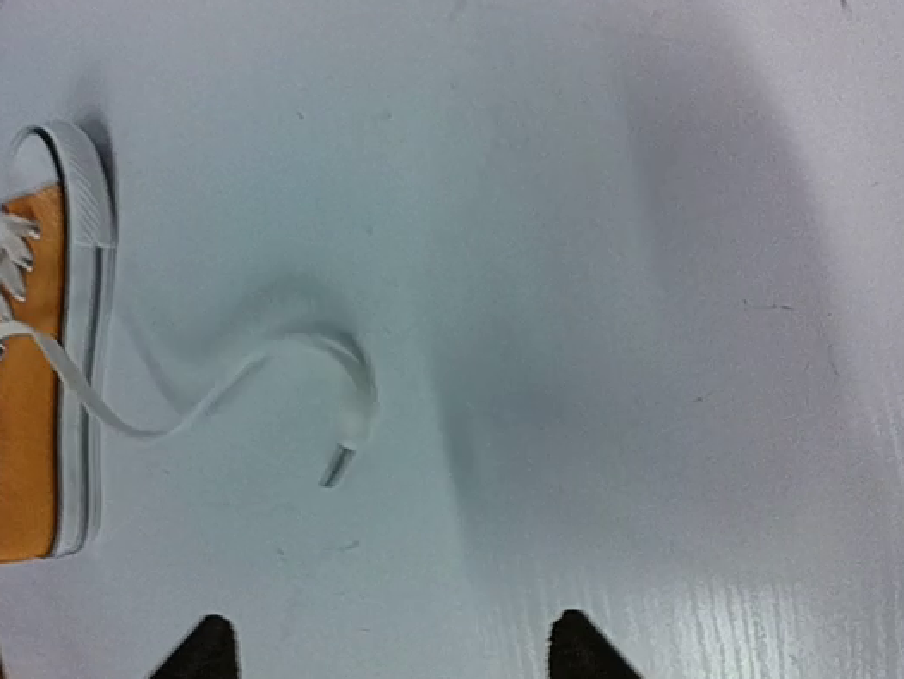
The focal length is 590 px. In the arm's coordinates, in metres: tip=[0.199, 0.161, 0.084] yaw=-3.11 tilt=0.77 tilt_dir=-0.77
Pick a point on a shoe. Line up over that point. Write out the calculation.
Shoe: at (35, 507)
Spot straight below the gripper: (563, 531)
Gap right in the picture ≈ -0.243 m
Gap up in the picture ≈ -0.021 m, after correcting for the viewing angle (in raw pixels, the point is above the landing spot)
Picture right, in the arm's axes = (cos(yaw), sin(yaw)) = (cos(-3.11), sin(-3.11)) = (-1.000, -0.032)
Picture up, in the arm's axes = (-sin(yaw), cos(yaw)) = (0.032, -1.000)
Move = gap right × picture right + gap up × picture up = -0.243 × (-1.000, -0.032) + (-0.021) × (0.032, -1.000) = (0.242, 0.029) m
New position = tip + move = (0.199, 0.161) + (0.242, 0.029) = (0.441, 0.190) m
Distance to move = √(0.242² + 0.029²) = 0.244 m
Lined up before moving (within 0.02 m)? 0.244 ≥ 0.02, so no
